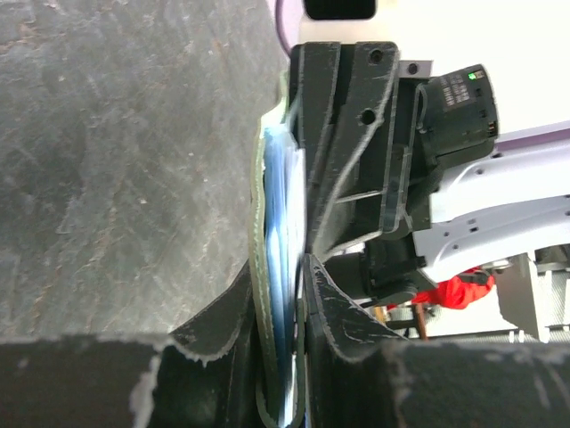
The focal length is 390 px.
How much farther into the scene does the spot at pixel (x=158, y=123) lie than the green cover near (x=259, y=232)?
0.162 metres
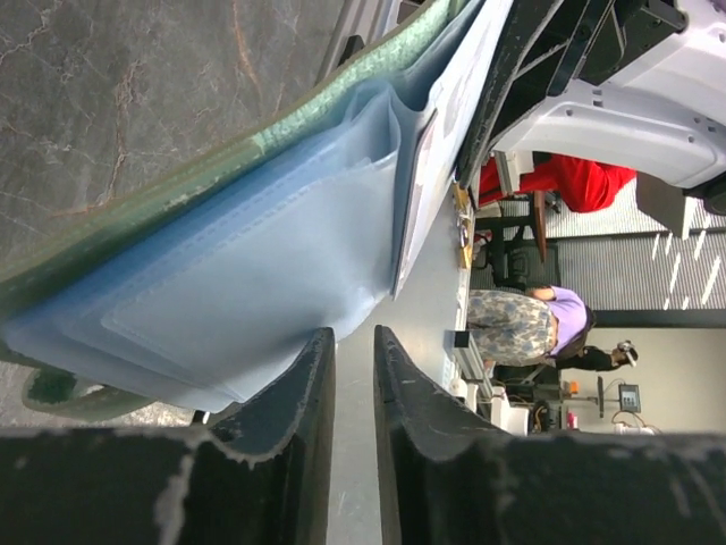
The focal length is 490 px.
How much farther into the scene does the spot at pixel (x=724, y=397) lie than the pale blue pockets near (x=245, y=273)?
4.022 metres
